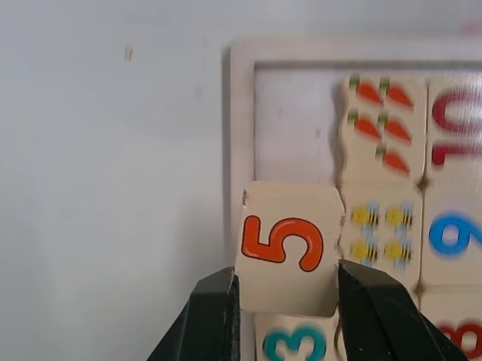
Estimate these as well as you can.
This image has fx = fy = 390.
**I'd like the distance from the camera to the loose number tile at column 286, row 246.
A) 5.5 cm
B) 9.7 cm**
B)

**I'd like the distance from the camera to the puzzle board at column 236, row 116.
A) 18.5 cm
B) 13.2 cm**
B)

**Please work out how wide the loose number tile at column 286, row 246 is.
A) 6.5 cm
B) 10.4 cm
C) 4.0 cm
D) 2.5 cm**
D)

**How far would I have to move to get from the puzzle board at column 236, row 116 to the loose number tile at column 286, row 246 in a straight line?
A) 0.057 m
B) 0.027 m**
A)

